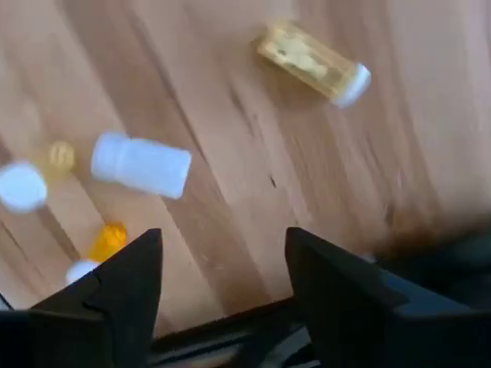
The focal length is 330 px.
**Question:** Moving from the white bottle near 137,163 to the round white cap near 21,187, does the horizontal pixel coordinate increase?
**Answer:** No.

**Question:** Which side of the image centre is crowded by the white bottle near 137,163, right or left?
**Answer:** Left.

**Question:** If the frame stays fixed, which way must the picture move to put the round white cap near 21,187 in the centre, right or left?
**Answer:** Right.

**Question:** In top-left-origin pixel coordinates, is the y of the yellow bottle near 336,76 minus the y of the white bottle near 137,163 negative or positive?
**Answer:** Negative.

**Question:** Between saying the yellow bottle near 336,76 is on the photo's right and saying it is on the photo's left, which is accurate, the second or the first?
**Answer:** The first.

